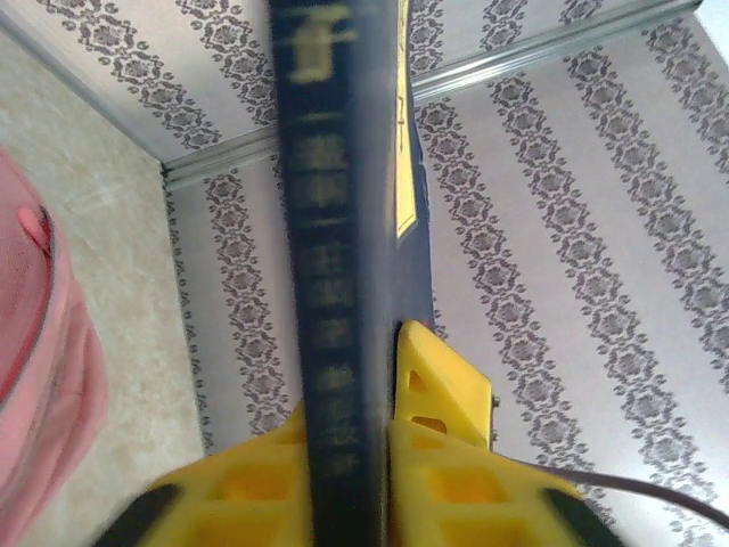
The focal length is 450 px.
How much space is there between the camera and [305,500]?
62mm

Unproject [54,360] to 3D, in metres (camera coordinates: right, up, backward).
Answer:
(-0.224, -0.062, -0.328)

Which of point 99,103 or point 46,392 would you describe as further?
point 99,103

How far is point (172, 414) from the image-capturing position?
1.878ft

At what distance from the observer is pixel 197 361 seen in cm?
74.5

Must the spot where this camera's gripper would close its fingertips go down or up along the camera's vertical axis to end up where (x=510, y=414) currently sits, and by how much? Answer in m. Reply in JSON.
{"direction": "down", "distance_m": 0.164}

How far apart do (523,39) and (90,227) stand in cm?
72.5

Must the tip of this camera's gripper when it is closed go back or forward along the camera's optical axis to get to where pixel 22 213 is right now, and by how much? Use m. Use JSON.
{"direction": "forward", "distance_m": 0.211}

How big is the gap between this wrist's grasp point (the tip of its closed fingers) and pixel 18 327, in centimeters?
28.8

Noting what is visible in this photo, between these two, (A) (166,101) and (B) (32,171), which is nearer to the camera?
(B) (32,171)

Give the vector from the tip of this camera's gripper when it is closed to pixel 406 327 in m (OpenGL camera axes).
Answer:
(0.013, 0.020, -0.037)

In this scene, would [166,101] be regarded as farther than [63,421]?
Yes

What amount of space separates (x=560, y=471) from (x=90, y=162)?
745mm

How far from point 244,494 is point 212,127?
779 mm

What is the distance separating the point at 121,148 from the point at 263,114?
0.782ft

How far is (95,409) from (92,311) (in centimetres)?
15.6

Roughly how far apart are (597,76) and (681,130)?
0.519 ft

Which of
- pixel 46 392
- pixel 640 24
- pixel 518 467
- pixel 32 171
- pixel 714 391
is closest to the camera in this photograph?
pixel 518 467

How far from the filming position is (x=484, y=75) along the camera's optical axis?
0.77m

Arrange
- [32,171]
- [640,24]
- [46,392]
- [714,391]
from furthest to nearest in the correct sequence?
[640,24] > [714,391] > [32,171] > [46,392]

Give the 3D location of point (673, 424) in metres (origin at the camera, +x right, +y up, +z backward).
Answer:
(0.436, -0.202, -0.610)

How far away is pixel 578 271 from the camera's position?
0.68 m

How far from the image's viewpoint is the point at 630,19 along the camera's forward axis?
0.74 metres

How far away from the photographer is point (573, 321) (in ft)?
2.17

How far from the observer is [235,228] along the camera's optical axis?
796mm

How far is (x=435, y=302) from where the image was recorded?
70.4 cm

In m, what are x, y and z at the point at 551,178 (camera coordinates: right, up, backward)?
(0.315, 0.160, -0.720)
